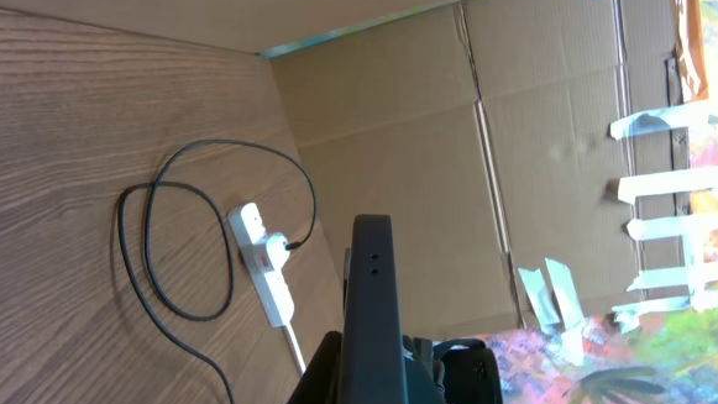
What's the z-distance of the cardboard wall seen at (472,172) from the camera (millimetres)?
Approximately 946 millimeters
From the cardboard wall seen at (472,172), how far is the spot at pixel (247,234) (millimetres)?
Approximately 562 millimeters
Is the distance from the camera to the spot at pixel (570,78) smaller than the distance from the camera to the spot at pixel (623,351)?
Yes
